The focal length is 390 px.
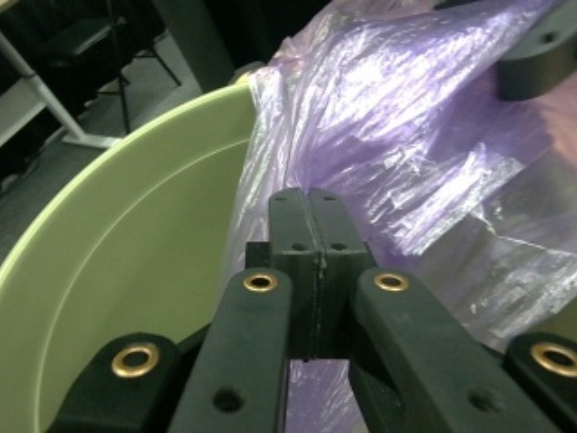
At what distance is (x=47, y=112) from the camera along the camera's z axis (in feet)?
6.427

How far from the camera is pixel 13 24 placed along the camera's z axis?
1.709 m

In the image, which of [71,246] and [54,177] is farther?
[54,177]

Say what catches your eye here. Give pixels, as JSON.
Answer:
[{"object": "bag", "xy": [392, 154]}]

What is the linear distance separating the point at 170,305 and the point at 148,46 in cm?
207.7

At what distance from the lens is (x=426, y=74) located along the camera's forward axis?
0.125 m

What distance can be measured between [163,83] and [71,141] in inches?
21.96

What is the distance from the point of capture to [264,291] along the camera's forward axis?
69 millimetres

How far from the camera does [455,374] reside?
0.054m

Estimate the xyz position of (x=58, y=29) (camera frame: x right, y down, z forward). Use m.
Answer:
(-1.140, -0.925, 1.873)

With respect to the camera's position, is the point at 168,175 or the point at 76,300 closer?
the point at 76,300

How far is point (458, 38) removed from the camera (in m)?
0.119

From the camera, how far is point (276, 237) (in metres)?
0.088

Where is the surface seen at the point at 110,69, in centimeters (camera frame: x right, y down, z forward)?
(-97.2, -80.4, 208.6)

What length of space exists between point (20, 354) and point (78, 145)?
81.26 inches

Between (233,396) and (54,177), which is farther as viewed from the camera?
(54,177)

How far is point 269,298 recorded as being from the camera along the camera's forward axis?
0.067m

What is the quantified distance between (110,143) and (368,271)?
6.408ft
